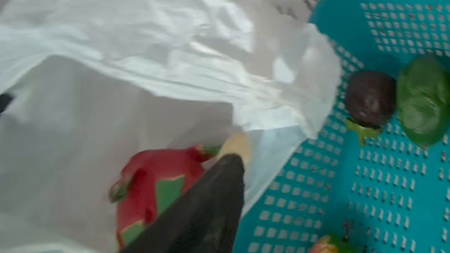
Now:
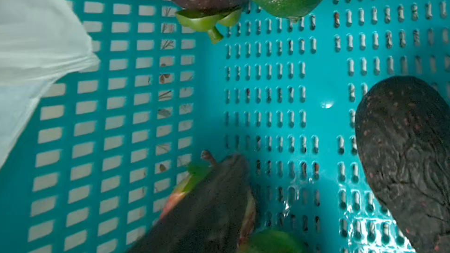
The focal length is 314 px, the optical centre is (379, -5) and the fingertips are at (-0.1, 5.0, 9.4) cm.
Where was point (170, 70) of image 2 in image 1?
[327, 154]
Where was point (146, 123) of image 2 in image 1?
[299, 184]
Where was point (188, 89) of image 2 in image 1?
[331, 172]
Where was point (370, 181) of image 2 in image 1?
out of view
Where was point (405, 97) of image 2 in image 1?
out of view
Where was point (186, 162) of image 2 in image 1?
[316, 227]
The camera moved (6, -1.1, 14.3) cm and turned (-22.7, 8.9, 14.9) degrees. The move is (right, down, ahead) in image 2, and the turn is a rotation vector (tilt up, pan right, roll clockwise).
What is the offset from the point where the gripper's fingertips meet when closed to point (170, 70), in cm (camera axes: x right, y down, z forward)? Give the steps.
In image 1: (327, 154)
Lens distortion: small
Without the rotation = (327, 154) rotated by (22.7, -8.9, -14.9) degrees = (308, 34)
Disparity in x = 308 - 170 = 138 px
Pixels from centre = 308 - 379 = -71 px
Depth = (focal length * move right - pixels from centre * move ahead) / disparity = (314 * 6 - (-71) * 14.3) / 138 = (1884 - (-1015.3)) / 138 = 2899.3 / 138 = 21.0 cm
Right of the camera ~ -14.0 cm
Down from the camera ~ 4.7 cm
From the fingertips = (right, down, depth) - fingertips = (-14.0, 4.7, 21.0) - (-0.1, 5.0, 9.4) = (-13.9, -0.3, 11.6) cm
Would closing now pinch that exact spot? no
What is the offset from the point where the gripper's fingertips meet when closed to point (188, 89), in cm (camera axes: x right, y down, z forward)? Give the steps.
In image 1: (331, 172)
Lens distortion: small
Without the rotation = (331, 172) rotated by (22.7, -8.9, -14.9) degrees = (317, 47)
Disparity in x = 317 - 188 = 129 px
Pixels from centre = 317 - 379 = -62 px
Depth = (focal length * move right - pixels from centre * move ahead) / disparity = (314 * 6 - (-62) * 14.3) / 129 = (1884 - (-886.6)) / 129 = 2770.6 / 129 = 21.5 cm
Right of the camera ~ -13.1 cm
Down from the camera ~ 6.0 cm
From the fingertips = (right, down, depth) - fingertips = (-13.1, 6.0, 21.5) - (-0.1, 5.0, 9.4) = (-13.0, 1.0, 12.1) cm
Would closing now pinch that exact spot? no
